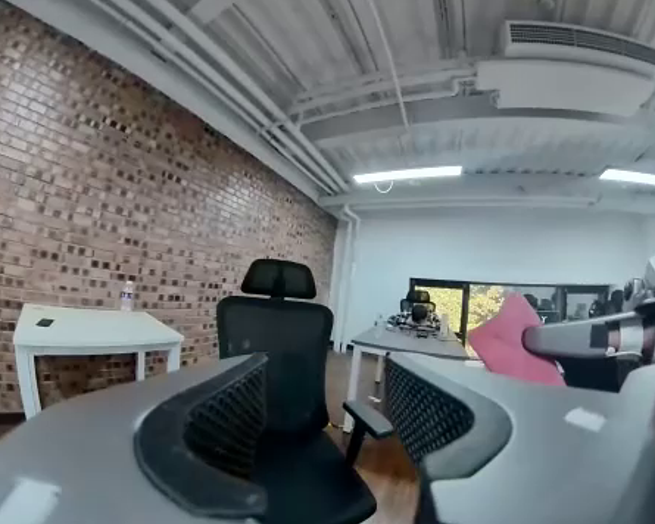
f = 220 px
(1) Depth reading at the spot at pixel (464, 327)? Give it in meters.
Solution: It's 3.20 metres away.
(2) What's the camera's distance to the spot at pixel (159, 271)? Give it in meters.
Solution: Somewhere near 1.40 metres.
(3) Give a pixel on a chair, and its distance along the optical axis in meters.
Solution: (284, 437), 0.77 metres
